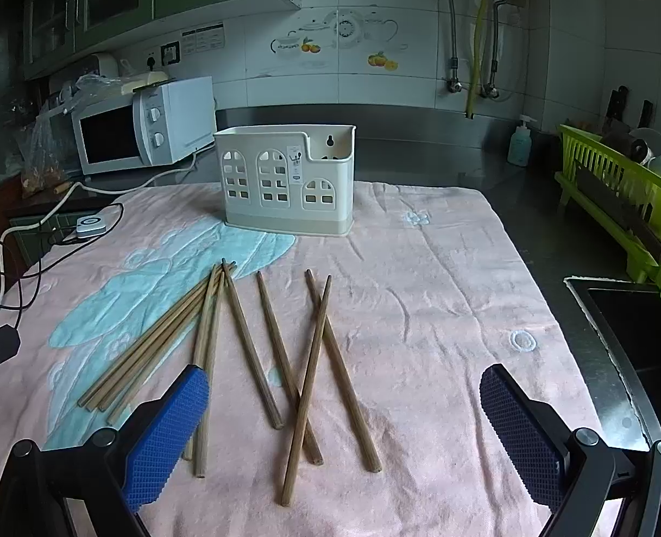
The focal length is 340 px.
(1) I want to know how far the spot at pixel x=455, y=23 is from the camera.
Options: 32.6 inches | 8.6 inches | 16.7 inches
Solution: 32.6 inches
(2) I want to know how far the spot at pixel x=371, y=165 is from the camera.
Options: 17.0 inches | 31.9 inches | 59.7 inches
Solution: 31.9 inches
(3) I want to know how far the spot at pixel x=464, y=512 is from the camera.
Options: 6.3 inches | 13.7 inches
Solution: 6.3 inches
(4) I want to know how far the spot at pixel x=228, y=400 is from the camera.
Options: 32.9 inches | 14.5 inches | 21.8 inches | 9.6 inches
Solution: 9.6 inches
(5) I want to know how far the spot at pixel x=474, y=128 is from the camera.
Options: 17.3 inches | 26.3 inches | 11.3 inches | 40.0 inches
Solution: 40.0 inches
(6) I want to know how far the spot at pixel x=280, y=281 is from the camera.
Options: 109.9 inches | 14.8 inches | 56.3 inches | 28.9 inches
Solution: 14.8 inches
